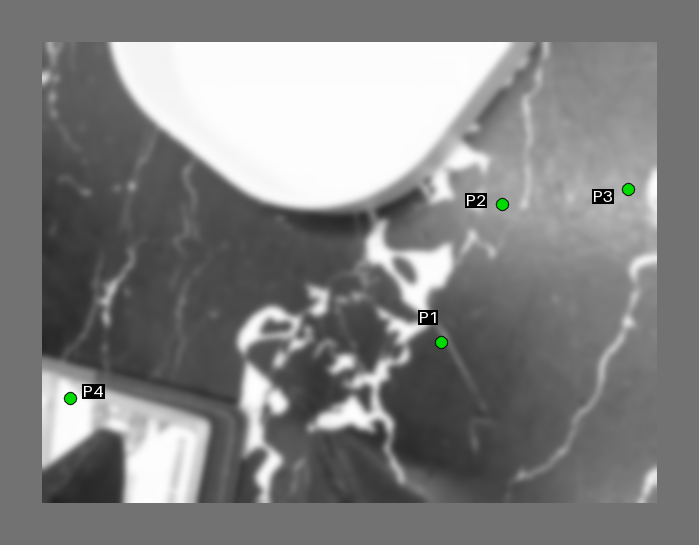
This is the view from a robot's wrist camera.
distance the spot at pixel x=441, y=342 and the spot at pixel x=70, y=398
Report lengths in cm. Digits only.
12.7
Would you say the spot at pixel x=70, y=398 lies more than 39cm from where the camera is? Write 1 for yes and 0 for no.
0
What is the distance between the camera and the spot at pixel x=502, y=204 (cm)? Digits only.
22.5
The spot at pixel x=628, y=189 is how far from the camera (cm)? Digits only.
21.8
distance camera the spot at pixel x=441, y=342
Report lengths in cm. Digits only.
22.8
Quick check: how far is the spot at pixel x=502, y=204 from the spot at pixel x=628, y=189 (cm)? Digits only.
3.4
